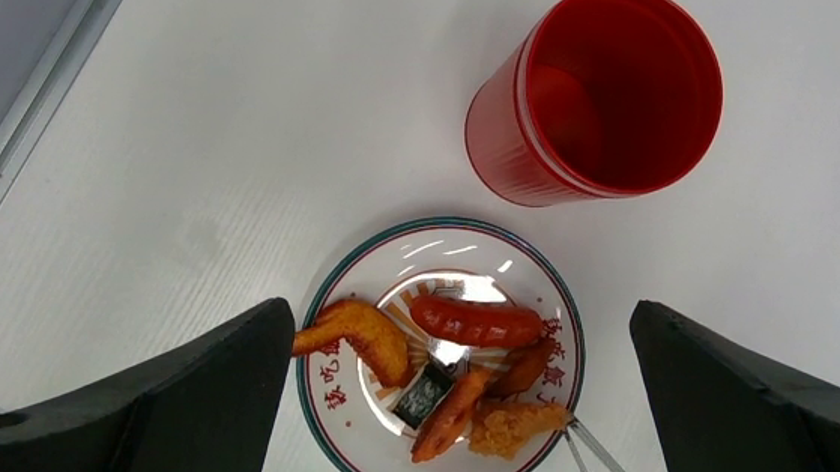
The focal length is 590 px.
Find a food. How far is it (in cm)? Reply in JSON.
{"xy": [373, 335], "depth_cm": 38.4}
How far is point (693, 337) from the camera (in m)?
0.12
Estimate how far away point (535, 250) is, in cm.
41.6
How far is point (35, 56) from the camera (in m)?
0.37
